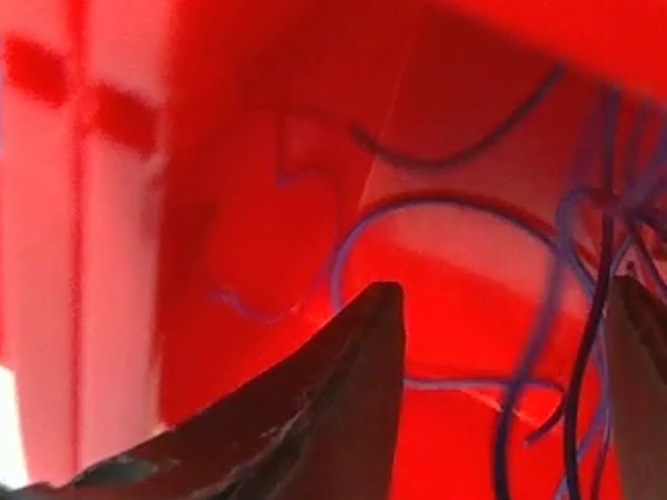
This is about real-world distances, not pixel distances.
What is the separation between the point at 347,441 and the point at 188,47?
0.043 m

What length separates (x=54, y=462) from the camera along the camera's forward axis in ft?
0.467

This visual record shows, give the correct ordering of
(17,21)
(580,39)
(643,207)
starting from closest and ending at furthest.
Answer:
(580,39) < (17,21) < (643,207)

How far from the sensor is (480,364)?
0.208 metres

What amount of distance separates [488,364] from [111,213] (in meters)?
0.128

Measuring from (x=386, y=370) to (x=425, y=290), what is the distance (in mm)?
77

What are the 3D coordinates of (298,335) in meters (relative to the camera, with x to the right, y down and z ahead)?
(-0.007, 0.021, 0.224)

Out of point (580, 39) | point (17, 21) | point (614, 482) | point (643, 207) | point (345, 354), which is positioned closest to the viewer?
point (580, 39)

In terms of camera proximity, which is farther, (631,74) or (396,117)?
(396,117)

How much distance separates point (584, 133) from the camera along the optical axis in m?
0.155

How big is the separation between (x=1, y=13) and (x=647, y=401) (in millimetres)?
77

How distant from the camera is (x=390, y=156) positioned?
17.9 cm

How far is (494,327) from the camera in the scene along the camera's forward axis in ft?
0.650

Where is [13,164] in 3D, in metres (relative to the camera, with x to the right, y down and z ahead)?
(-0.032, -0.009, 0.099)

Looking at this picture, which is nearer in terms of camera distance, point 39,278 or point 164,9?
point 164,9

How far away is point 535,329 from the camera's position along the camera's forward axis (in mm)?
193

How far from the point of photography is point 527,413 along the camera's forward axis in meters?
0.210

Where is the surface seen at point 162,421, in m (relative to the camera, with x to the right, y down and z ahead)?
(-0.023, 0.024, 0.133)

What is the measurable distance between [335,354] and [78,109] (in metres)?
0.041

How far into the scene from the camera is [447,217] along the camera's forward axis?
18.3 cm

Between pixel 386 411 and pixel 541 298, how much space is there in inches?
2.90

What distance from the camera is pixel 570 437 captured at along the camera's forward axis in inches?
7.89
